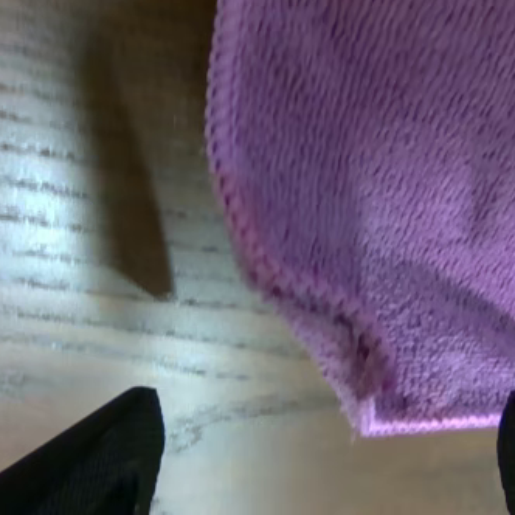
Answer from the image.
Could you tell me how far to the left or right the soft orchid-purple microfibre cloth @ (514, 127) is from the fingers (meters)?
right: 0.043
Along the gripper's pointing direction, would the soft orchid-purple microfibre cloth @ (514, 127) lie beyond a 0.03 meters advance? Reply YES or NO.
YES
